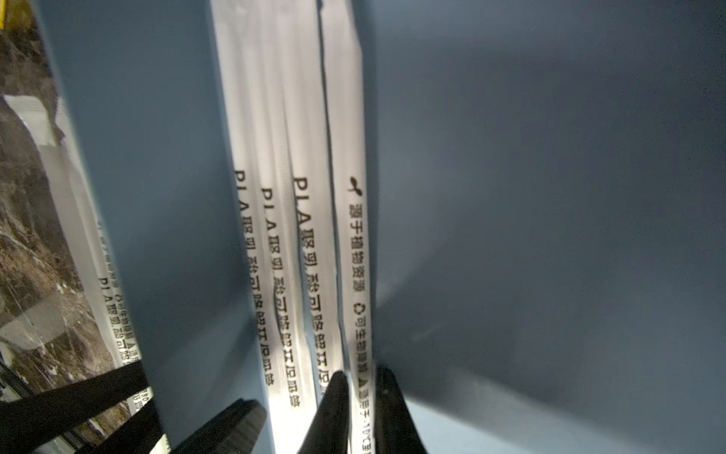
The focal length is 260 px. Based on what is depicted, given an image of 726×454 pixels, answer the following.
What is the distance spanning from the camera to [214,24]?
2.99 inches

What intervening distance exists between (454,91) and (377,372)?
84 mm

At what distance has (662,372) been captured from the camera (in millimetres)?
64

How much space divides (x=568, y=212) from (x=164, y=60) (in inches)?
4.33

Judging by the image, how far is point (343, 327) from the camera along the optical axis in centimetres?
8.8

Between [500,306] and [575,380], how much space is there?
2.8 cm

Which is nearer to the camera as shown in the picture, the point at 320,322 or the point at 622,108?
the point at 622,108

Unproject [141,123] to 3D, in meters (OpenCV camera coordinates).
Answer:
(-0.057, -0.025, 0.066)

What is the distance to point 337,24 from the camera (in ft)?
0.209

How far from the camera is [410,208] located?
0.247 feet

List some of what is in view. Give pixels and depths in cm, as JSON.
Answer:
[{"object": "innermost straw", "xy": [357, 275], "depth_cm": 8.2}]

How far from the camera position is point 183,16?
2.81 inches

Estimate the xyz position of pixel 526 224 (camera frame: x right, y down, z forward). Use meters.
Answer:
(0.042, -0.001, 0.067)

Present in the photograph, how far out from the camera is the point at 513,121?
62 mm

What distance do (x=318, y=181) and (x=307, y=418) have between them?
0.097m

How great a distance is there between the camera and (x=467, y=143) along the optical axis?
0.218 ft
